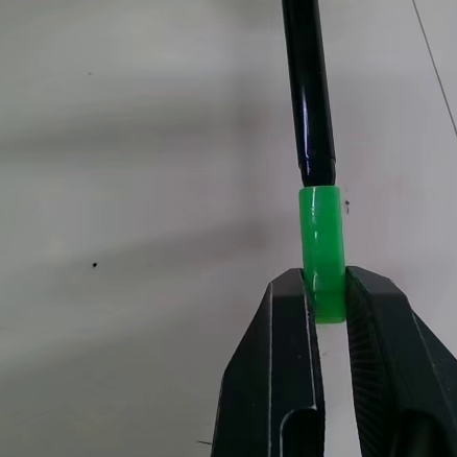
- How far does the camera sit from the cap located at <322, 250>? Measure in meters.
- Somewhere near 0.097 m.
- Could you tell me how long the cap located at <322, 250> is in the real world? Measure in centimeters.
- Around 3.2 cm long.
